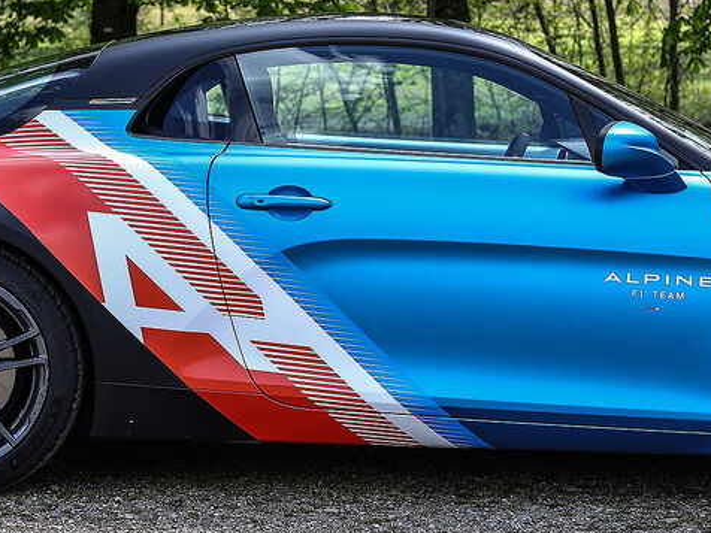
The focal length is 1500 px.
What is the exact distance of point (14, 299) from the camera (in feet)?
15.4

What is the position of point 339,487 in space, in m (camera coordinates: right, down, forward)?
(-0.05, 0.72, 4.88)

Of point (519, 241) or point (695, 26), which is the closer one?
point (519, 241)

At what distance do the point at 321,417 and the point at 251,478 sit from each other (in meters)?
0.51

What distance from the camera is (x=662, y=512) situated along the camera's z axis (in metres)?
4.54

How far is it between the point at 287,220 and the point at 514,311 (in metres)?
0.74

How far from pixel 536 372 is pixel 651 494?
2.06ft

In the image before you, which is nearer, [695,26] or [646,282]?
[646,282]

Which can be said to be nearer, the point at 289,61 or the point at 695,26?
the point at 289,61

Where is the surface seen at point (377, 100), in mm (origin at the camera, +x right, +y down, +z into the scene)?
(69, -524, 4754)

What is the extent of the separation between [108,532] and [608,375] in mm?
1540

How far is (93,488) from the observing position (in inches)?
192

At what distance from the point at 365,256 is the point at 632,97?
103 cm

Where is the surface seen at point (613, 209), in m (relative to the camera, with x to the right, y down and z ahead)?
(0.77, -0.17, 4.45)

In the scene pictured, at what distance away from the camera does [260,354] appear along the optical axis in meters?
4.61

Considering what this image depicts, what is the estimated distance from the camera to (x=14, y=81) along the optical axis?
16.5 feet

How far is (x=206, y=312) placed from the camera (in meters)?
4.62

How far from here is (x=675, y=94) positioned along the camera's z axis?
23.1m

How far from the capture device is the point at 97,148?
4720mm

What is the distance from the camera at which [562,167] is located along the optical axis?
4.54m

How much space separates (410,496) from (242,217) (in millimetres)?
1037
